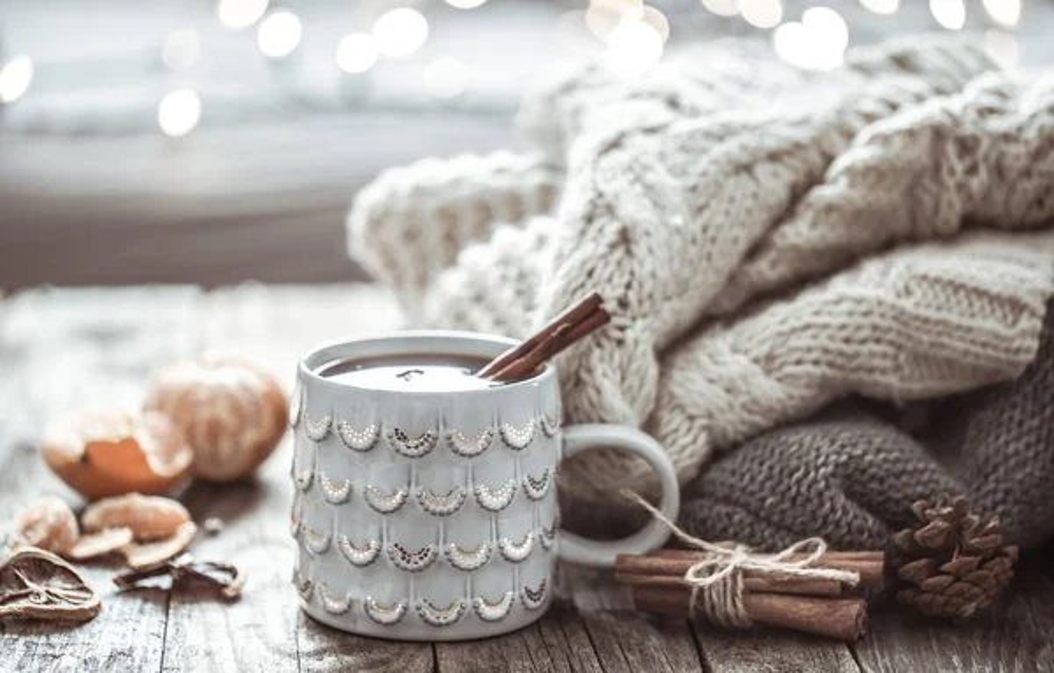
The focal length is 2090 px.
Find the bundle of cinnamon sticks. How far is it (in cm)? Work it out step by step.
Position in the image: (763, 591)
Edge pixels: (615, 577), (879, 591)
Size in pixels = sqrt((879 - 615)**2 + (591 - 577)**2) = 264 px
True size ~ 8.2 cm
Depth = focal length * true size / size in pixels = 2090 * 8.2 / 264 = 64.9 cm
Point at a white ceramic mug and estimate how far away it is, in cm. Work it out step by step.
Position in the image: (440, 494)
Edge pixels: (295, 487), (675, 508)
Size in pixels = sqrt((675 - 295)**2 + (508 - 487)**2) = 381 px
True size ~ 11.6 cm
Depth = focal length * true size / size in pixels = 2090 * 11.6 / 381 = 63.6 cm
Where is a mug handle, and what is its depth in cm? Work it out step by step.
Position in the image: (666, 501)
Edge pixels: (612, 566), (626, 427)
Size in pixels = sqrt((626 - 612)**2 + (566 - 427)**2) = 140 px
True size ~ 4.5 cm
Depth = focal length * true size / size in pixels = 2090 * 4.5 / 140 = 67.2 cm
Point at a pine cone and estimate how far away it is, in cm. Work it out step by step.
Position in the image: (951, 559)
Edge pixels: (900, 531), (1000, 591)
Size in pixels = sqrt((1000 - 900)**2 + (591 - 531)**2) = 117 px
True size ~ 3.7 cm
Depth = focal length * true size / size in pixels = 2090 * 3.7 / 117 = 66.1 cm
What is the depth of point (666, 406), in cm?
69.7
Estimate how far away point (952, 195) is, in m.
0.70
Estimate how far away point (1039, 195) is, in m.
0.70
